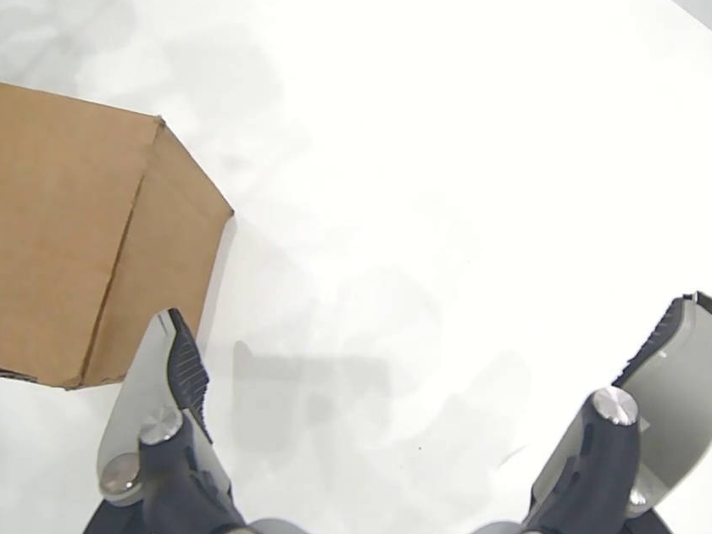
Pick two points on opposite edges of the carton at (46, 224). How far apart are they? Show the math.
True span: about 8.1 cm
Endpoints: (13, 378), (74, 99)
Span in the image = sqrt((74 - 13)^2 + (378 - 99)^2) = 286 px
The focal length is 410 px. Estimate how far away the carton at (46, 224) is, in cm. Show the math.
Depth = focal length * true span / span in the image = 410 * 8.1 / 286 = 11.6 cm
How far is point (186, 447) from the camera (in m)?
0.078
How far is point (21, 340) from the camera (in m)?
0.107
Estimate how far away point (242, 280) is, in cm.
19.6
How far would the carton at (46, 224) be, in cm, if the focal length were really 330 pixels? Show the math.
Depth = focal length * true span / span in the image = 330 * 8.1 / 286 = 9.3 cm
